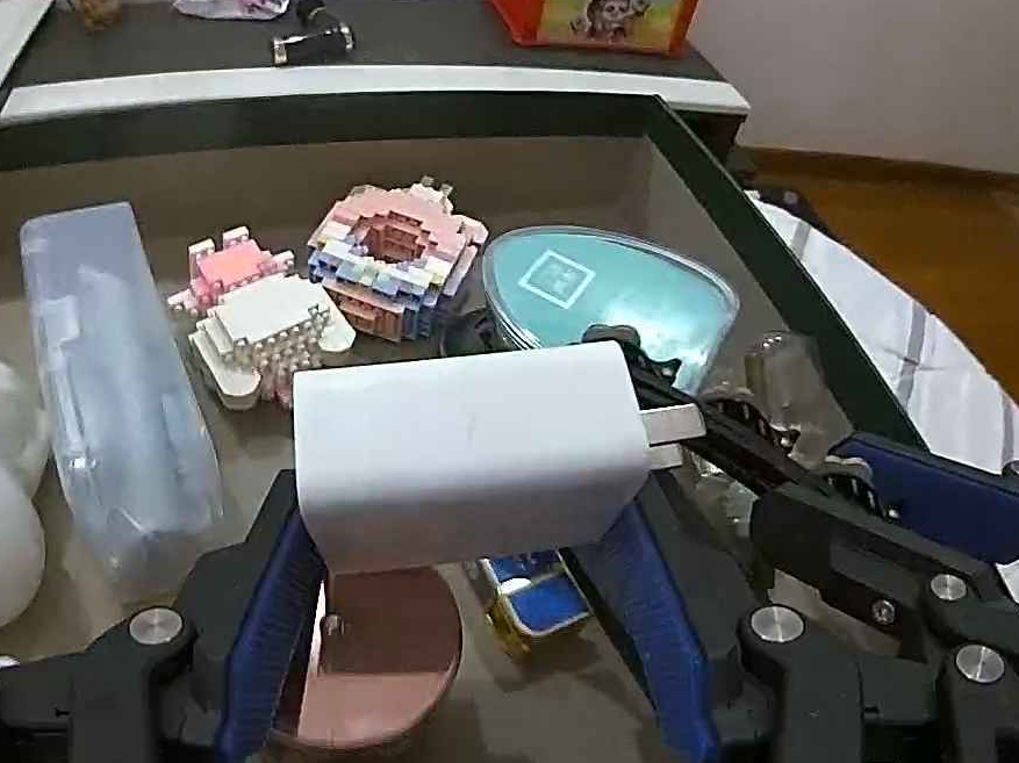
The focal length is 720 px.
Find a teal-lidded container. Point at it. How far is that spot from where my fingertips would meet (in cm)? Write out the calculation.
Where the fingertips would meet: at (457, 490), depth ≈ 13.1 cm
Teal-lidded container: at (549, 280), depth ≈ 19.3 cm
Ahead = object depth − fingertip depth = 19.3 − 13.1 = 6.2 cm
Right of the fingertips ≈ 2.5 cm
Down from the fingertips ≈ -4.1 cm
Straight-line distance = √(ahead² + right² + down²) = √(6.2² + 2.5² + (-4.1)²) = 7.8 cm
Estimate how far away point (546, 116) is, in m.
0.260
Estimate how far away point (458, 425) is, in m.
0.094
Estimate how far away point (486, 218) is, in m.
0.278
